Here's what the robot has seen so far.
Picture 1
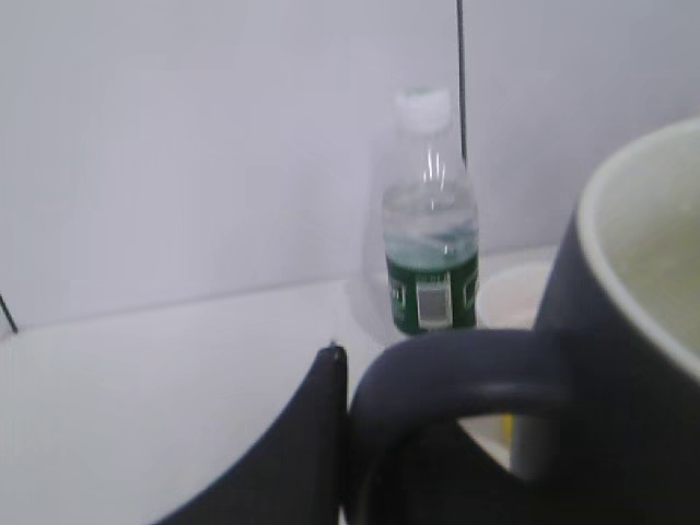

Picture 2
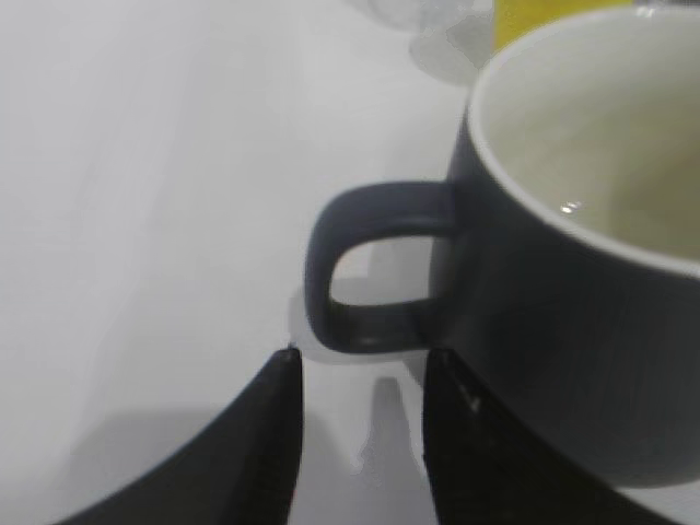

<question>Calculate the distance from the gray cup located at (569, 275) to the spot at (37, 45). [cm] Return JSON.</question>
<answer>{"result_cm": 34.3}</answer>
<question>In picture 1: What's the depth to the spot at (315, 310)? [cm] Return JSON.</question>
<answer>{"result_cm": 42.3}</answer>
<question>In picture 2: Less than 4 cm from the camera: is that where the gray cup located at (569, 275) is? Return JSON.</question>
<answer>{"result": false}</answer>
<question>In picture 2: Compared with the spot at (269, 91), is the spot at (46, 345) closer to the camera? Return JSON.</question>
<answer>{"result": true}</answer>
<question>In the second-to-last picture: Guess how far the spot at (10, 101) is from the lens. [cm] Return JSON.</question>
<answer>{"result_cm": 37.9}</answer>
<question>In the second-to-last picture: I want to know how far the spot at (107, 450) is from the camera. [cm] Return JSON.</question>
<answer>{"result_cm": 32.1}</answer>
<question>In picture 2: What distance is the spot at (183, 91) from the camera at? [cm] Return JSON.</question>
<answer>{"result_cm": 27.0}</answer>
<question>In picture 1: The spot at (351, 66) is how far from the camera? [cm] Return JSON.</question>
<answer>{"result_cm": 39.1}</answer>
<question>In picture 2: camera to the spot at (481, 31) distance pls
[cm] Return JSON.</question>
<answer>{"result_cm": 27.8}</answer>
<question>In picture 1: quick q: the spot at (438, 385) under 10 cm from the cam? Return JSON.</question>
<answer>{"result": true}</answer>
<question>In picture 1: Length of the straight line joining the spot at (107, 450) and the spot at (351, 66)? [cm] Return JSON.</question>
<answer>{"result_cm": 29.8}</answer>
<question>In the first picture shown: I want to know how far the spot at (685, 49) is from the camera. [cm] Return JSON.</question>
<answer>{"result_cm": 40.7}</answer>
